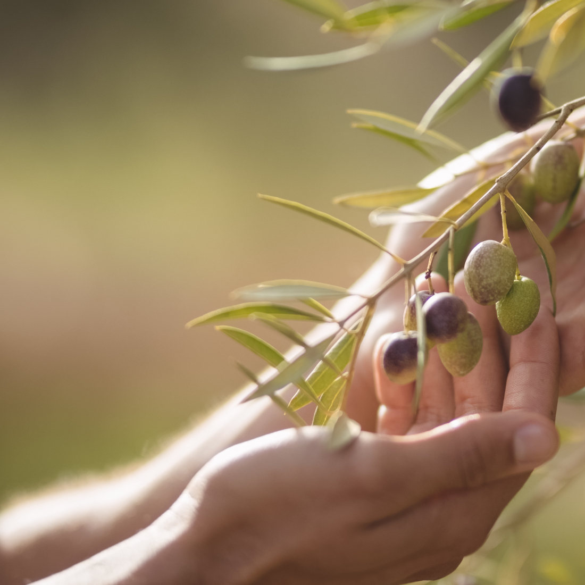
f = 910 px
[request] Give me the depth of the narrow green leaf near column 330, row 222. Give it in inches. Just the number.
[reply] 11.5
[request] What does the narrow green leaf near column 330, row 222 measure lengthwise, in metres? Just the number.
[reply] 0.050
